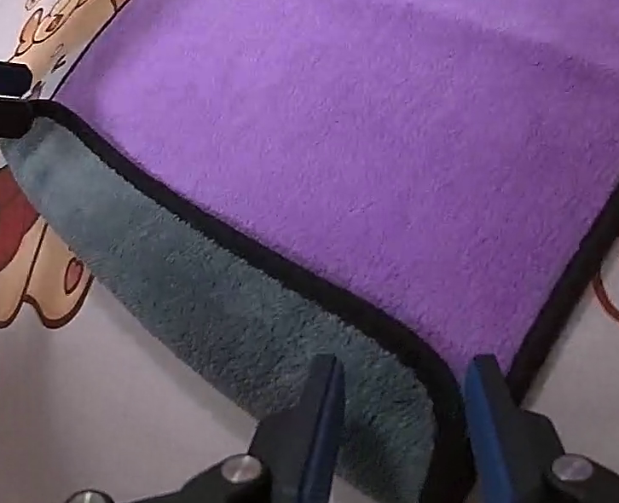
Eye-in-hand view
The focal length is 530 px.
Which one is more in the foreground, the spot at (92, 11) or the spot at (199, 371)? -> The spot at (199, 371).
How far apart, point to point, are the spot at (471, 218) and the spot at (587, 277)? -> Approximately 0.039 meters.
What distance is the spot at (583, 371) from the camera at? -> Approximately 0.126 meters.
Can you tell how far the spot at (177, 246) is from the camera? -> Approximately 0.185 meters.
